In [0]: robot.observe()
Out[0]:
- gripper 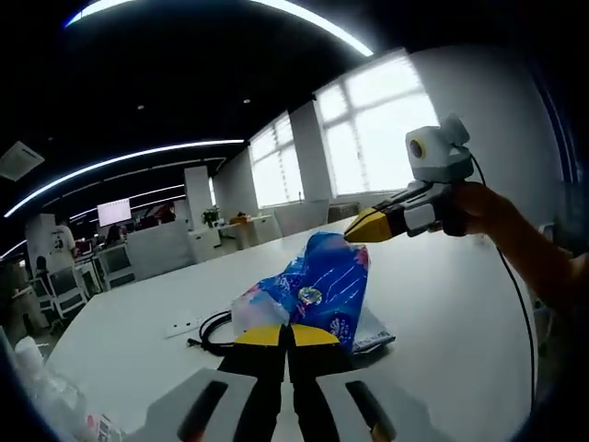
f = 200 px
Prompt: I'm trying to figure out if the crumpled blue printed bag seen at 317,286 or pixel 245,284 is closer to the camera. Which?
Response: The crumpled blue printed bag seen at 317,286 is the nearer one.

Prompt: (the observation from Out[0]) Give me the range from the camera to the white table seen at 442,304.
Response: Roughly 26.2 cm from the viewpoint.

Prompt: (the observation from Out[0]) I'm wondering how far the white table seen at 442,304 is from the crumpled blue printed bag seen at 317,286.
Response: 29.7 cm or so.

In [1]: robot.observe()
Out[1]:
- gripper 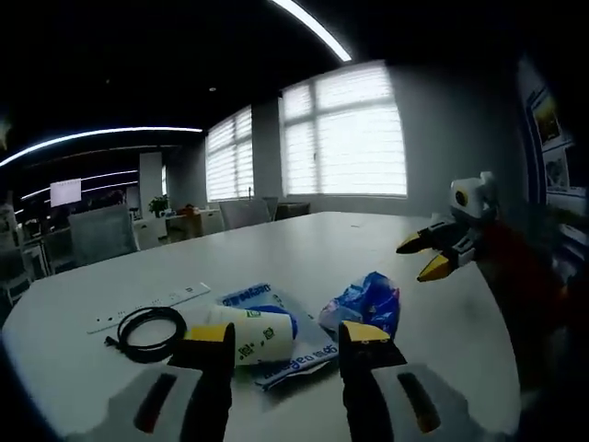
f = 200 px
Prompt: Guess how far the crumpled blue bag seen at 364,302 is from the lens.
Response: Roughly 23.1 cm.

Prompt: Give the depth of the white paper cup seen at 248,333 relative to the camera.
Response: Approximately 16.3 cm.

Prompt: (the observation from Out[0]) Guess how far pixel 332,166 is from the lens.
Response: It's 281.6 cm away.

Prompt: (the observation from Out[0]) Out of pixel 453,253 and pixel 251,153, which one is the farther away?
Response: Pixel 251,153, I'd say.

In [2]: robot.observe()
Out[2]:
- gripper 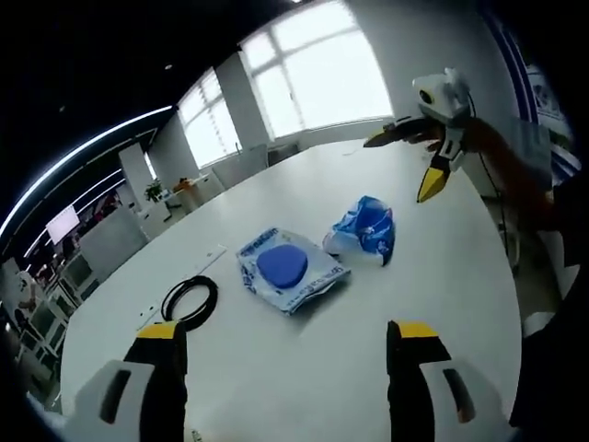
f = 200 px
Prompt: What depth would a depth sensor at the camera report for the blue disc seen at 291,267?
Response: Looks like 30.1 cm.

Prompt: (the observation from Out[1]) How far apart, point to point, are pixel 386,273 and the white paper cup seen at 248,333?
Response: Somewhere around 37.6 cm.

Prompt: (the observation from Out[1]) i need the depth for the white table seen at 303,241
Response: It's about 76.8 cm away.

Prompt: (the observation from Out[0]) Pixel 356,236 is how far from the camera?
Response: Close to 19.4 cm.

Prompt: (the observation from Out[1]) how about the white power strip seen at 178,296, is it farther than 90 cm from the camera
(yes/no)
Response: No.

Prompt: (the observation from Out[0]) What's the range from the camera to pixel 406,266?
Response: Approximately 46.0 cm.

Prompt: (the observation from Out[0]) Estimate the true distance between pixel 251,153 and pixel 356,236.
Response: It's about 514.0 cm.

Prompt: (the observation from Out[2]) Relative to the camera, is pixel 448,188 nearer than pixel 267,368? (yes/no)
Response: No.

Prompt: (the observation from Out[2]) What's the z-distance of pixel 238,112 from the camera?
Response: About 262.8 cm.

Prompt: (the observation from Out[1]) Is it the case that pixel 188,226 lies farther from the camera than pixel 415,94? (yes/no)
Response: Yes.

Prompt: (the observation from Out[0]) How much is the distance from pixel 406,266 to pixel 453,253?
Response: My estimate is 18.6 cm.

